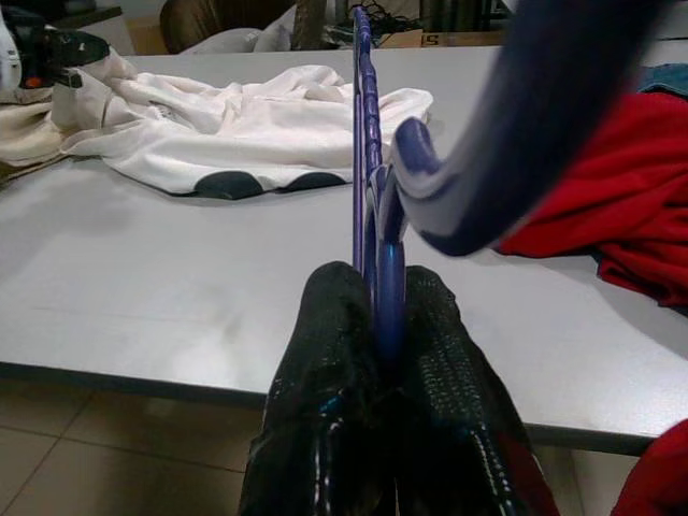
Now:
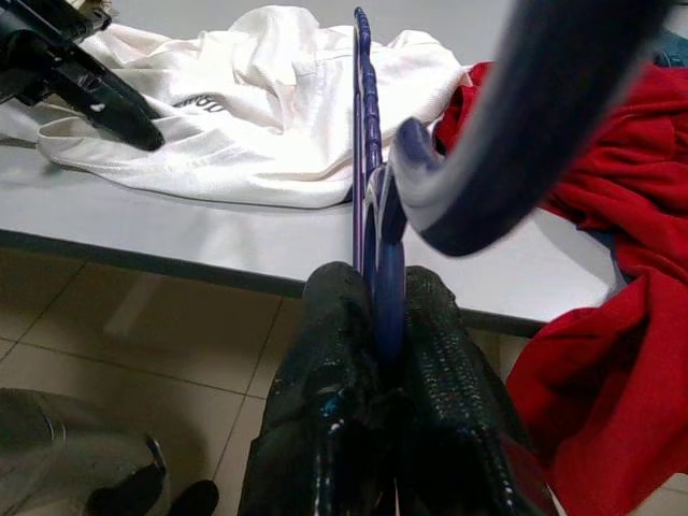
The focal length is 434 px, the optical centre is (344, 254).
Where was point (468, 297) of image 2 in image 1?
[545, 410]
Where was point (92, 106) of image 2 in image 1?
moved
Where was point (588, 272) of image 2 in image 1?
[687, 361]
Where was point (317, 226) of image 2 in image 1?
hidden
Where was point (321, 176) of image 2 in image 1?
hidden
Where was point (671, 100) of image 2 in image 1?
out of view
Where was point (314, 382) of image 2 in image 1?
on the gripper
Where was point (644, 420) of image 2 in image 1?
out of view
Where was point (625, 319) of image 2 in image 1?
out of view
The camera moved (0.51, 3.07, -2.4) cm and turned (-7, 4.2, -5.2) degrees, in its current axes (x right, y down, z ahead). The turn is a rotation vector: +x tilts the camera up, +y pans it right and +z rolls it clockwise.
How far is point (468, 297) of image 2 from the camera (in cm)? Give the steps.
Match in image 1: (545, 410)
Lens distortion: small
Without the rotation = (545, 410) rotated by (7, -4.2, 5.2) degrees = (490, 364)
Disparity in y = 364 - 297 = 67 px
Pixels from centre = 364 - 254 = 110 px
Depth = (focal length × move down - pixels from centre × move ahead) / disparity = (434 × 3.07 - 110 × (-2.4)) / 67 = (1332.38 - (-264)) / 67 = 1596.38 / 67 = 23.8 cm
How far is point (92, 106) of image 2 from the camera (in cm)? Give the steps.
Match in image 1: it moved, so can't triangulate
Depth by eye ≈ 25.9 cm
